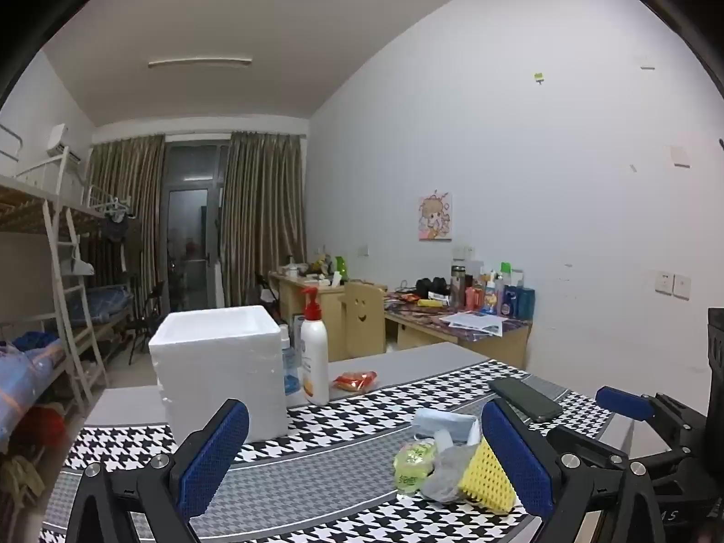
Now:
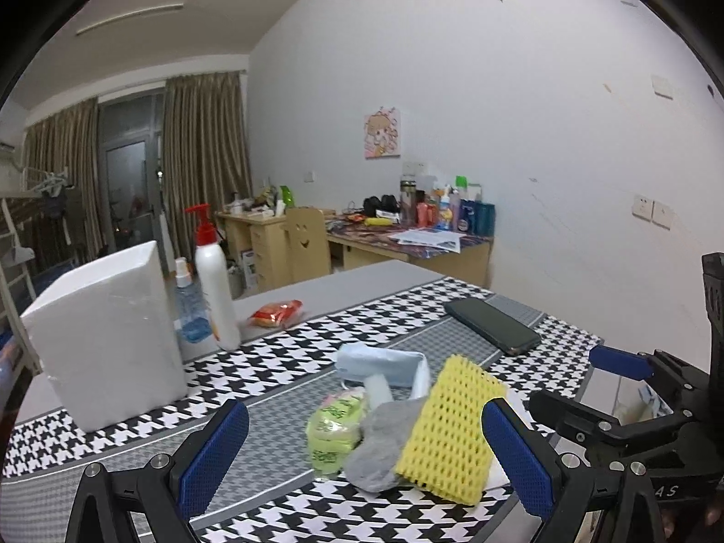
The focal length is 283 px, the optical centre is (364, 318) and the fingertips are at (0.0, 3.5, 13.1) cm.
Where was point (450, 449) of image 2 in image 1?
[493, 474]
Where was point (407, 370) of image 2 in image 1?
[464, 428]
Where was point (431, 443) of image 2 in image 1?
[481, 470]
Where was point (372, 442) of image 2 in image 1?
[440, 472]
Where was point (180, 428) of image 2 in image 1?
[283, 458]
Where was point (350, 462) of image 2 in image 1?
[425, 483]
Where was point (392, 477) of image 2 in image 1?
[454, 492]
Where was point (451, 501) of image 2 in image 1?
[491, 512]
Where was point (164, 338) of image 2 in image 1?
[279, 389]
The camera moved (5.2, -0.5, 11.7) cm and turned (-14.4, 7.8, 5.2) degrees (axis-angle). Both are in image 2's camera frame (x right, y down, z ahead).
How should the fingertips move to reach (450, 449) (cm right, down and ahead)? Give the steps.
Same point in image 1: (493, 474)
Lens distortion: too large to triangulate
Estimated depth ≈ 17.5 cm
Right of the camera ≈ 6.0 cm
Down from the camera ≈ 9.1 cm
Offset = (right, down, depth) − fingertips = (6.0, 9.1, 17.5) − (0.0, 3.5, 13.1) = (6.0, 5.6, 4.4) cm
Would closing now pinch that exact spot? no
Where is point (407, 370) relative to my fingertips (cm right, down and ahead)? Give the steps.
Same point in image 1: (464, 428)
Lens distortion: too large to triangulate
Estimated depth ≈ 27.2 cm
Right of the camera ≈ 4.3 cm
Down from the camera ≈ 5.1 cm
Offset = (right, down, depth) − fingertips = (4.3, 5.1, 27.2) − (0.0, 3.5, 13.1) = (4.3, 1.6, 14.1) cm
Would closing now pinch that exact spot? no
